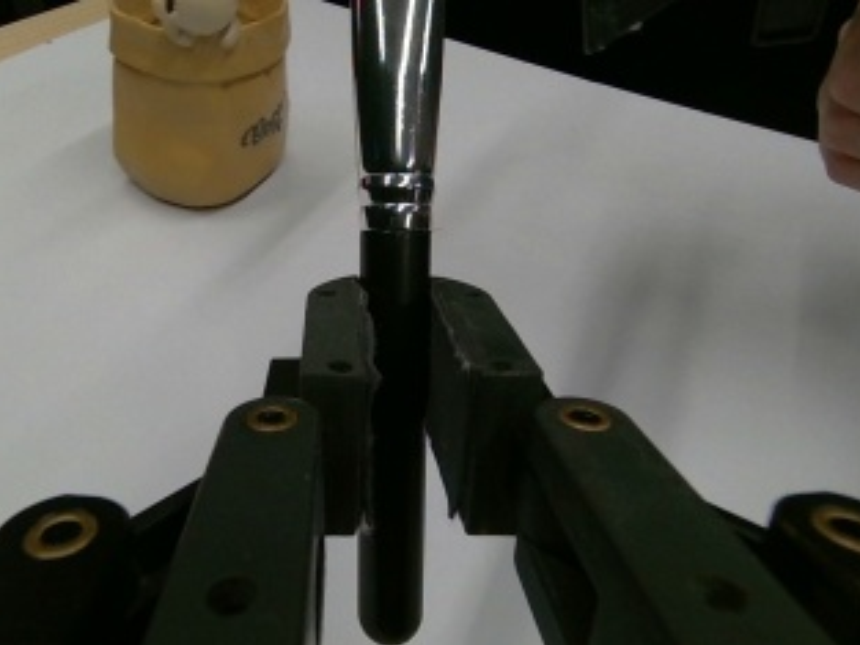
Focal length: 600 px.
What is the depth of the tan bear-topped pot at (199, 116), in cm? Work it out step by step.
Physical span ≈ 7.4 cm
Opposite edges: (114, 104), (287, 104)
Span in the image = 287 - 114 = 173 px
Depth = focal length × physical span / span in the image = 600 × 7.4 / 173 = 25.7 cm
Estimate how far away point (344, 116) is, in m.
0.347
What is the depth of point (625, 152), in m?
0.350
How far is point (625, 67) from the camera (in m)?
0.456
